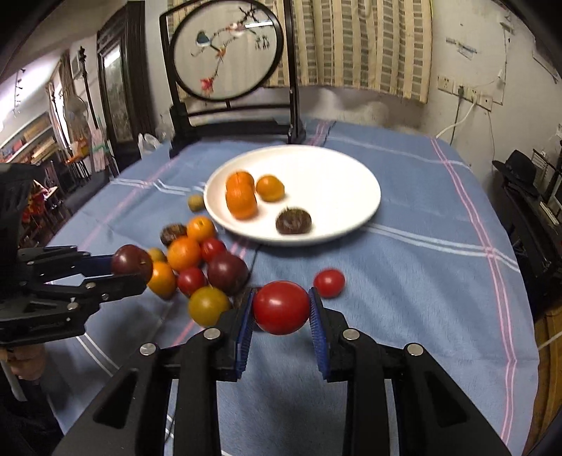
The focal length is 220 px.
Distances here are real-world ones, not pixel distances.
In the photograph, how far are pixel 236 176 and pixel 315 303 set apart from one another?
0.26 m

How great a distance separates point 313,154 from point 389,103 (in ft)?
2.73

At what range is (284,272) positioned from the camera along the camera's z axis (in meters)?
0.23

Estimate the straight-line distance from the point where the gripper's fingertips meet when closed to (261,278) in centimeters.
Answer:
9.9

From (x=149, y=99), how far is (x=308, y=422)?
188.9 centimetres

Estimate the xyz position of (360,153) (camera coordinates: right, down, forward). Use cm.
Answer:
(17.7, -19.3, 44.0)

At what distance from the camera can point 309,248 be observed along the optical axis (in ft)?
0.83

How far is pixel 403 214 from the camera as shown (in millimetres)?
286

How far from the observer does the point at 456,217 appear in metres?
0.27

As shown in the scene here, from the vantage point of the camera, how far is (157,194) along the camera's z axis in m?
0.37

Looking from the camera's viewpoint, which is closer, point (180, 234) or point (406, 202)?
point (180, 234)

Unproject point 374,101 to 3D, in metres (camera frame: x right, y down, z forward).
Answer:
(0.463, -0.687, 0.855)

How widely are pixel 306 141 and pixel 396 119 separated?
0.73 meters

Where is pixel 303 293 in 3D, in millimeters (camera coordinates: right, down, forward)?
(11, 28, 107)

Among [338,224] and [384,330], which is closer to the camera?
[384,330]

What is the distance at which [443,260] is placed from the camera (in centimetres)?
21.5

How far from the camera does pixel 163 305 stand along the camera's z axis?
20.6cm

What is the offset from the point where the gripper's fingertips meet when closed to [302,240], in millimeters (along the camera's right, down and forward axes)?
(19, -35, 88)

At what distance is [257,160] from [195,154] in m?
0.22

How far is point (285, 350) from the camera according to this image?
0.556ft

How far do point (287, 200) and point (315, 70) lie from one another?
2.931 ft

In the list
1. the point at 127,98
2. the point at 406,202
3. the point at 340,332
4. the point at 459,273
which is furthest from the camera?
the point at 127,98

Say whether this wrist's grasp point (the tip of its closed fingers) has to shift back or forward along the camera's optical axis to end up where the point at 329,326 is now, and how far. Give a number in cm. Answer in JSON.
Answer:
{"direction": "back", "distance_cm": 4.8}

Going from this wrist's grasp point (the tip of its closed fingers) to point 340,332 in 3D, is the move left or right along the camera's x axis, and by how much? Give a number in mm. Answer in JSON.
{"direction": "right", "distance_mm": 21}

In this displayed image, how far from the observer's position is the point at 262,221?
284mm

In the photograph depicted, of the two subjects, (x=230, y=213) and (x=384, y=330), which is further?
(x=230, y=213)

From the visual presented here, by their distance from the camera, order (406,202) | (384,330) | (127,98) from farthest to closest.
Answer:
(127,98), (406,202), (384,330)
